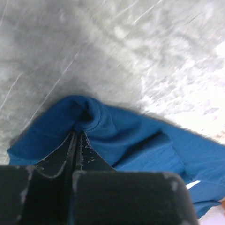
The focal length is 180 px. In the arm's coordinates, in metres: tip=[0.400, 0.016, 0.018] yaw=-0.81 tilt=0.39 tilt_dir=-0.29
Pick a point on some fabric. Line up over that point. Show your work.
Fabric: pixel (124, 136)
Spot straight below the gripper: (76, 129)
Gap right in the picture ≈ 0.043 m
Gap up in the picture ≈ -0.014 m
Picture right, in the arm's axes = (cos(yaw), sin(yaw)) = (cos(-0.81), sin(-0.81)) = (0.689, -0.724)
Picture up, in the arm's axes = (-sin(yaw), cos(yaw)) = (0.724, 0.689)
Move = gap right × picture right + gap up × picture up = 0.043 × (0.689, -0.724) + (-0.014) × (0.724, 0.689) = (0.019, -0.041) m
Goal = tip + move = (0.400, 0.016) + (0.019, -0.041) = (0.419, -0.025) m
Length of the move = √(0.019² + (-0.041)²) = 0.045 m
Lined up before the move (within 0.02 m)? 0.045 ≥ 0.02, so no
